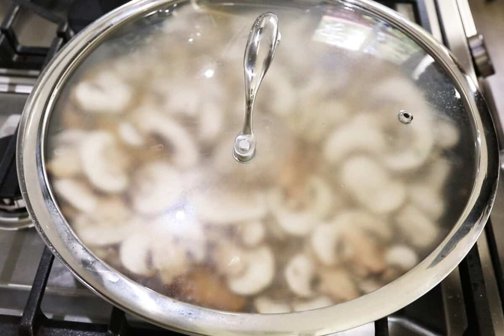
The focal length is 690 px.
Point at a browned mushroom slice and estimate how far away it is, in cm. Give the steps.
Pixel: (209, 291)
Endpoints: (179, 279), (244, 305)
Size in pixels = sqrt((244 - 179)**2 + (305 - 279)**2) = 70 px
Physical size ~ 4.0 cm
Distance from the camera = focal length * physical size / size in pixels = 690 * 4.0 / 70 = 39.4 cm
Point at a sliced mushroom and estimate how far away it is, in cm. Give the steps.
Pixel: (337, 230)
Endpoints: (311, 246), (386, 222)
Size in pixels = sqrt((386 - 311)**2 + (246 - 222)**2) = 79 px
Physical size ~ 4.8 cm
Distance from the camera = focal length * physical size / size in pixels = 690 * 4.8 / 79 = 41.9 cm
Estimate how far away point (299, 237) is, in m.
0.421
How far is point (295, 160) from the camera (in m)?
0.445
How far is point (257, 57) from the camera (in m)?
0.421
